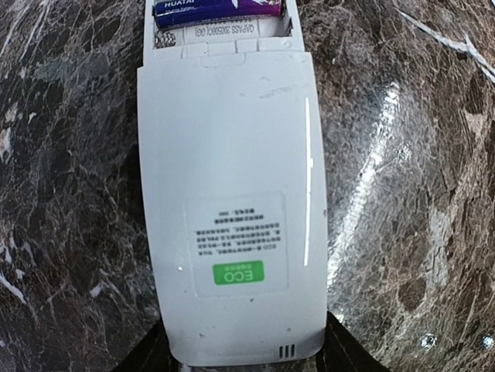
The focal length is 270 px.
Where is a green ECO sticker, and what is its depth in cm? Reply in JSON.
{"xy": [237, 273], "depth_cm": 7.5}
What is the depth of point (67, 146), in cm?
9.1
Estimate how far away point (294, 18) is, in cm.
7.3
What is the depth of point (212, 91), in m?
0.071
